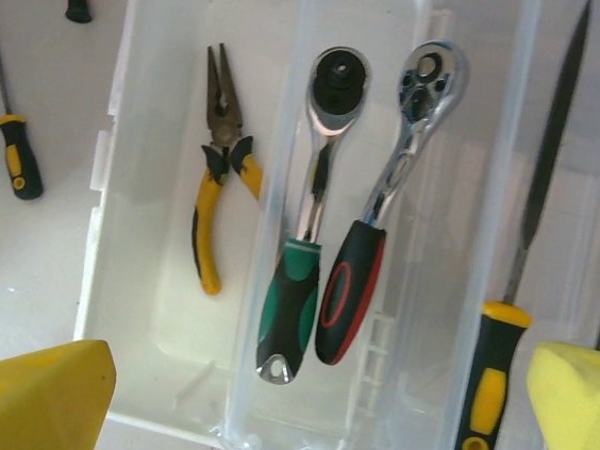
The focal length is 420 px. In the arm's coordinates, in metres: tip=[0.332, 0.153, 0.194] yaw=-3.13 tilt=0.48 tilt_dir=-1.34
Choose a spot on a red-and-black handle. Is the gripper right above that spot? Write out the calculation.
Red-and-black handle: at (353, 277)
Where the gripper would land: (343, 292)
Gap right in the image ~ 0.005 m
Gap up in the image ~ 0.007 m
Image right, in the arm's axes = (cos(yaw), sin(yaw)) = (cos(-3.13), sin(-3.13)) = (-1.000, -0.012)
Image up, in the arm's axes = (-sin(yaw), cos(yaw)) = (0.012, -1.000)
Move = gap right * image right + gap up * image up = 0.005 * (-1.000, -0.012) + 0.007 * (0.012, -1.000) = (-0.005, -0.007) m
Target = tip + move = (0.332, 0.153) + (-0.005, -0.007) = (0.327, 0.146) m
Length of the move = sqrt((-0.005)**2 + (-0.007)**2) = 0.009 m
Lined up (within 0.02 m)? 0.009 < 0.02, so yes
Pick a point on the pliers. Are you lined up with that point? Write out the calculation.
Pliers: at (230, 148)
Where the gripper would land: (343, 292)
Gap right in the image ~ -0.077 m
Gap up in the image ~ 0.076 m
Image right, in the arm's axes = (cos(yaw), sin(yaw)) = (cos(-3.13), sin(-3.13)) = (-1.000, -0.012)
Image up, in the arm's axes = (-sin(yaw), cos(yaw)) = (0.012, -1.000)
Move = gap right * image right + gap up * image up = -0.077 * (-1.000, -0.012) + 0.076 * (0.012, -1.000) = (0.078, -0.075) m
Target = tip + move = (0.332, 0.153) + (0.078, -0.075) = (0.410, 0.078) m
Length of the move = sqrt(0.078**2 + (-0.075)**2) = 0.108 m
Lined up (within 0.02 m)? 0.108 >= 0.02, so no
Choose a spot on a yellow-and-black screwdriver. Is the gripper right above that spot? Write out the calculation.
Yellow-and-black screwdriver: at (22, 167)
Where the gripper would land: (343, 292)
Gap right in the image ~ -0.227 m
Gap up in the image ~ 0.065 m
Image right, in the arm's axes = (cos(yaw), sin(yaw)) = (cos(-3.13), sin(-3.13)) = (-1.000, -0.012)
Image up, in the arm's axes = (-sin(yaw), cos(yaw)) = (0.012, -1.000)
Move = gap right * image right + gap up * image up = -0.227 * (-1.000, -0.012) + 0.065 * (0.012, -1.000) = (0.228, -0.062) m
Target = tip + move = (0.332, 0.153) + (0.228, -0.062) = (0.560, 0.091) m
Length of the move = sqrt(0.228**2 + (-0.062)**2) = 0.236 m
Lined up (within 0.02 m)? 0.236 >= 0.02, so no
